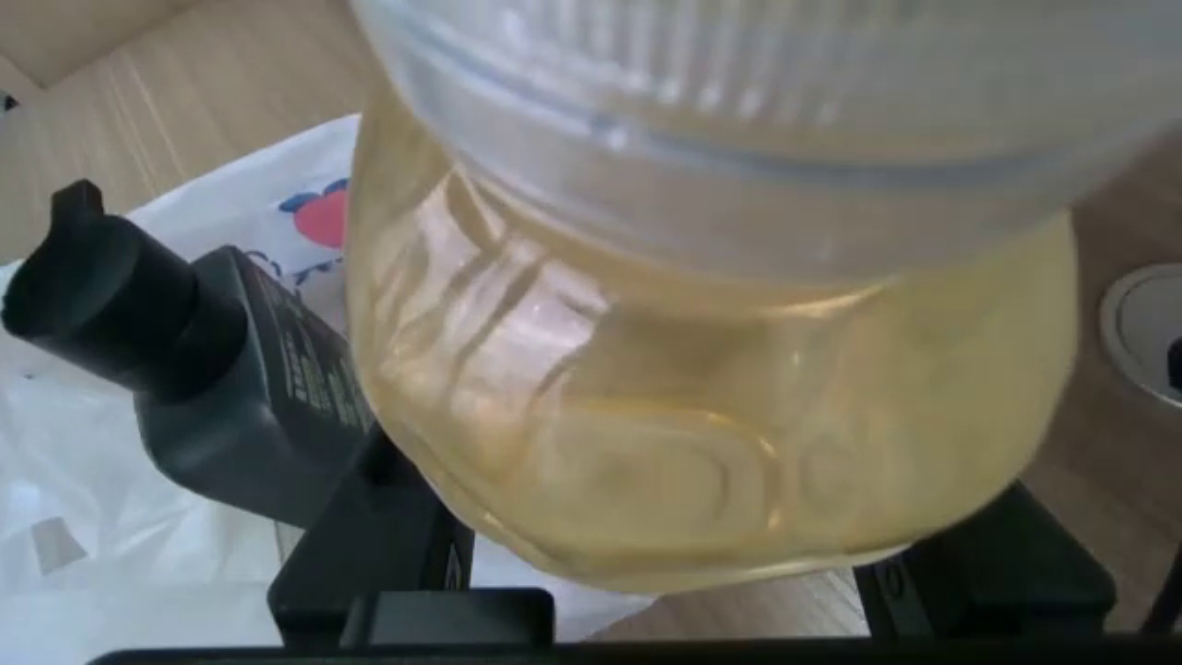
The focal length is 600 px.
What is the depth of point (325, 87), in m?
0.373
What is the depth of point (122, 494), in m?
0.203
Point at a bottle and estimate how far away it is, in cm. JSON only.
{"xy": [194, 333], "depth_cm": 13.8}
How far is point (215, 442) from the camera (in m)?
0.145
